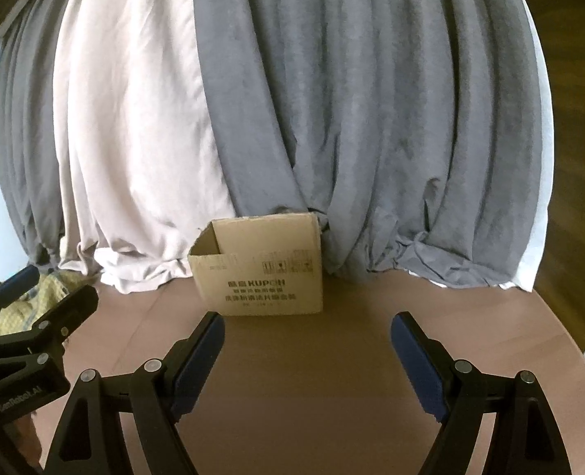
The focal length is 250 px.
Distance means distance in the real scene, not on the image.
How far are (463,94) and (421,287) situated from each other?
0.401 meters

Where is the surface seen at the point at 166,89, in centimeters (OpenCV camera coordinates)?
(-24.1, -27.9, 37.3)

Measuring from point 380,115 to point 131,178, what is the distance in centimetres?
56.3

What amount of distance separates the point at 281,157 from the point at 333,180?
11.3cm

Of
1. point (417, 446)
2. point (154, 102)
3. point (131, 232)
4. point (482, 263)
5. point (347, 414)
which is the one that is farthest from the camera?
point (131, 232)

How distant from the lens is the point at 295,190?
48.3 centimetres

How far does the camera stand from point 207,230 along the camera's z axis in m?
0.513

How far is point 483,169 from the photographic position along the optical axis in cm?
36.6

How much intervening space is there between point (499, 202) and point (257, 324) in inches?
21.28

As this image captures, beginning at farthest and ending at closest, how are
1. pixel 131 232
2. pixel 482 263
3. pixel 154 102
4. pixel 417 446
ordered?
pixel 131 232 → pixel 482 263 → pixel 154 102 → pixel 417 446

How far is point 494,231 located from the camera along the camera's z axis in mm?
404

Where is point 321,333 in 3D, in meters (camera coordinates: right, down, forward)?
(0.050, 0.170, 0.421)

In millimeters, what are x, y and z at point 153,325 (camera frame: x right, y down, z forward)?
(-305, 187, 466)

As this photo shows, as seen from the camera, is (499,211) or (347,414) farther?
(499,211)

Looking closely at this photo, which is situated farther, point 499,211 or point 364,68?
point 499,211

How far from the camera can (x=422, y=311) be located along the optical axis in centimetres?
42.8

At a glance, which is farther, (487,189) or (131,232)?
(131,232)

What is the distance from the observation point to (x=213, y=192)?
0.504 meters

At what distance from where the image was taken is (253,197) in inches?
20.94

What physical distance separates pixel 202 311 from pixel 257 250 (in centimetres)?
18.5

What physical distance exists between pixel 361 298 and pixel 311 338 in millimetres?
139

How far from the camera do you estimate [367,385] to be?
315 millimetres

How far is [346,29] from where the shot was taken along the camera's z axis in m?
0.285
